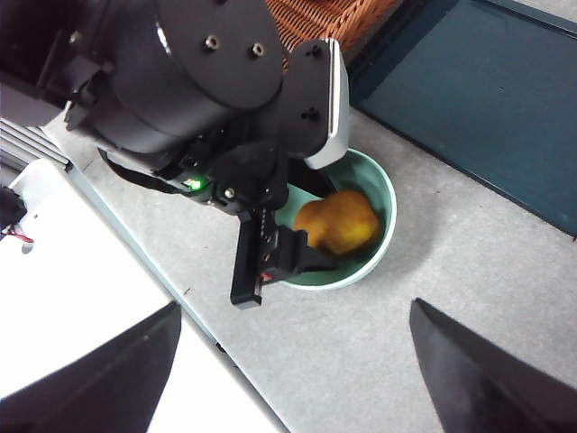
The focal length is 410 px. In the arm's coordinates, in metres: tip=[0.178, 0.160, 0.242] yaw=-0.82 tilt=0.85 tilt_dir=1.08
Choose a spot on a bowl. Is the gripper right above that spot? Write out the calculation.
Bowl: pixel (357, 171)
Where the gripper would land: (395, 366)
Offset right in the picture: about -0.010 m
Offset up in the picture: about 0.145 m
Picture right, in the arm's axes = (cos(yaw), sin(yaw)) = (cos(-0.82), sin(-0.82)) = (0.682, -0.731)
Picture up, in the arm's axes = (-sin(yaw), cos(yaw)) = (0.731, 0.682)
Move = offset right * picture right + offset up * picture up = -0.010 * (0.682, -0.731) + 0.145 * (0.731, 0.682) = (0.099, 0.106) m
Goal = tip + move = (0.178, 0.160) + (0.099, 0.106) = (0.277, 0.266) m
Distance to move = sqrt(0.099^2 + 0.106^2) = 0.145 m
Lined up (within 0.02 m)? 0.145 >= 0.02, so no
